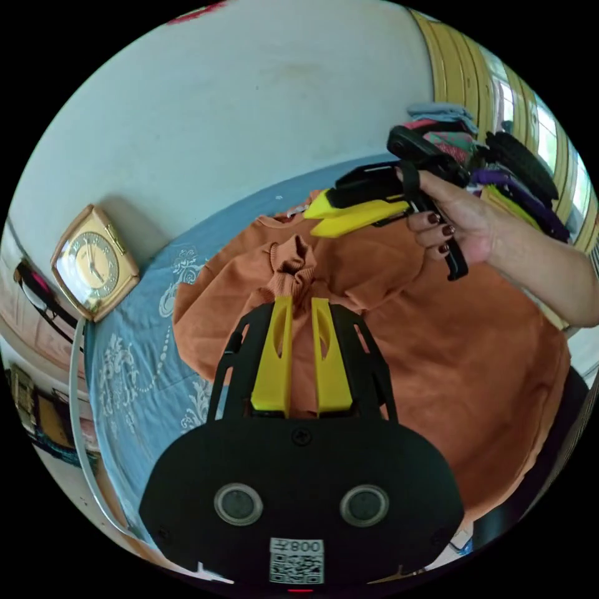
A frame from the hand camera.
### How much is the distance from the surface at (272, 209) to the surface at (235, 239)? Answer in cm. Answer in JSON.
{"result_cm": 18.5}

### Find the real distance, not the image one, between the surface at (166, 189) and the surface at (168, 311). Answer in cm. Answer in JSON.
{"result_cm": 50.6}

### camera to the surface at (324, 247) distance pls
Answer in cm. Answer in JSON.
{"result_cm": 40.9}

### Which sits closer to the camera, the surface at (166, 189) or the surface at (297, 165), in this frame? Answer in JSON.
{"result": "surface at (166, 189)"}

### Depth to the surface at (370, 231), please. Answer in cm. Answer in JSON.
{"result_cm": 40.8}

